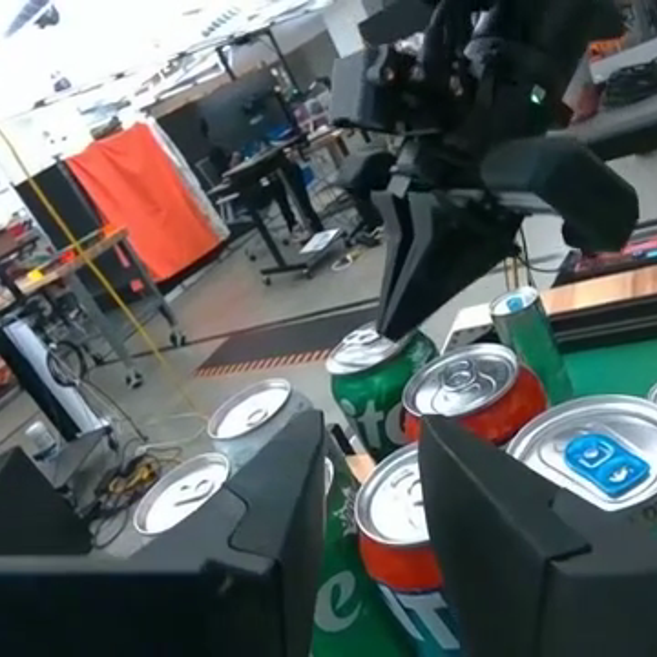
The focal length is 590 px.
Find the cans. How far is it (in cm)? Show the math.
Pixel: (460, 391)
Edge pixels: (404, 395), (546, 395)
Size in pixels = 546 − 404 = 142 px
Actual size ≈ 6.1 cm
Distance = focal length × actual size ÷ size in pixels = 590 × 6.1 ÷ 142 = 25.3 cm
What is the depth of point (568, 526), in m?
0.064
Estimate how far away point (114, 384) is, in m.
4.320
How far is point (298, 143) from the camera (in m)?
4.429
